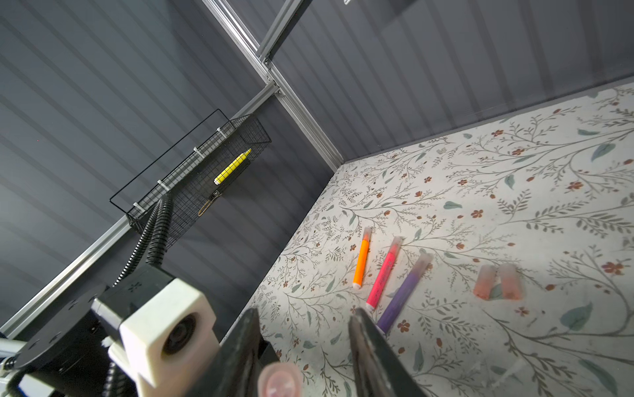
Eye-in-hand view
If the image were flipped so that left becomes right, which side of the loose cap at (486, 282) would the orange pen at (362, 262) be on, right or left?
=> right
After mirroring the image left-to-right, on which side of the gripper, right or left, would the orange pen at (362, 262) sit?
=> left
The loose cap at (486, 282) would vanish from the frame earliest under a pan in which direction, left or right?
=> left
